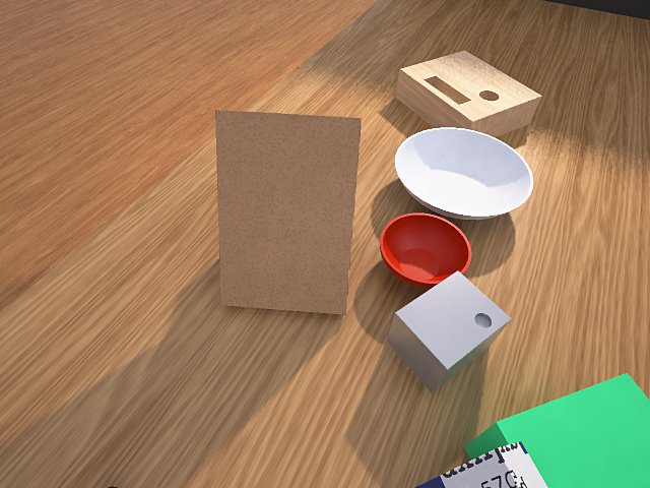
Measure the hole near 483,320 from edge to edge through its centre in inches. 0.5
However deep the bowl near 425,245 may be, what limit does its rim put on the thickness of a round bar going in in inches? 3.3
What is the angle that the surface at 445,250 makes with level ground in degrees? 42
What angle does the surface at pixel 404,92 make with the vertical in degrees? 0
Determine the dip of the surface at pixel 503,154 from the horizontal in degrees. 59
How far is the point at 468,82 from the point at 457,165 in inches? 5.8
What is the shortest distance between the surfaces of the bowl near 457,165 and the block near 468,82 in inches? 0.3
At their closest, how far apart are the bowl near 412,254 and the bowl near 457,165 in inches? 0.3
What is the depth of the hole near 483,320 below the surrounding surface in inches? 0.2
